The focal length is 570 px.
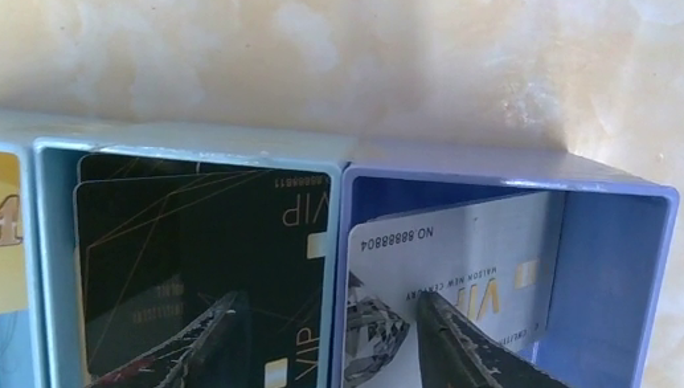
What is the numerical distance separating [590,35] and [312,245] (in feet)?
0.37

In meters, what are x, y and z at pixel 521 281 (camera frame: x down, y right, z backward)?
(0.027, 0.056, -0.177)

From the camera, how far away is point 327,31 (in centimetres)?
19.5

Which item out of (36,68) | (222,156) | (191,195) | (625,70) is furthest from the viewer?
(36,68)

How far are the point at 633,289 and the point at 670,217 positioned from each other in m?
0.02

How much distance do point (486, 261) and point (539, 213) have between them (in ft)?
0.10

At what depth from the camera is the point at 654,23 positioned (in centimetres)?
18.4

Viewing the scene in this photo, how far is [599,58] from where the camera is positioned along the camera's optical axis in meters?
0.19

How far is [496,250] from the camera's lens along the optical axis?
0.541 ft

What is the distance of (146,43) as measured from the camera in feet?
0.66

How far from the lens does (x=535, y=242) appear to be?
17.8cm

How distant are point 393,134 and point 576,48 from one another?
0.07 m

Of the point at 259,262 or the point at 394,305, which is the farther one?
the point at 259,262

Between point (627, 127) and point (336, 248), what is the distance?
119mm

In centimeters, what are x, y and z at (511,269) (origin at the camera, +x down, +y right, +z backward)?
(2.3, 5.1, -17.2)

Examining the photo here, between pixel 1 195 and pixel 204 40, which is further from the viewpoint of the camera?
pixel 204 40

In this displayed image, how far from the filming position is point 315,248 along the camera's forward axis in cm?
18.6

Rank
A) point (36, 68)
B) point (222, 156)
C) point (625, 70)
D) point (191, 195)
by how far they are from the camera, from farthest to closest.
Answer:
point (36, 68), point (625, 70), point (191, 195), point (222, 156)

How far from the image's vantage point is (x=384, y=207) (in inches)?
5.59

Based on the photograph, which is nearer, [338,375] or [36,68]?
[338,375]

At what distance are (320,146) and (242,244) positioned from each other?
0.04 metres

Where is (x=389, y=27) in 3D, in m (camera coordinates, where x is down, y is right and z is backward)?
(-0.055, 0.016, -0.193)

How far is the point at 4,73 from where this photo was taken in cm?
21.0
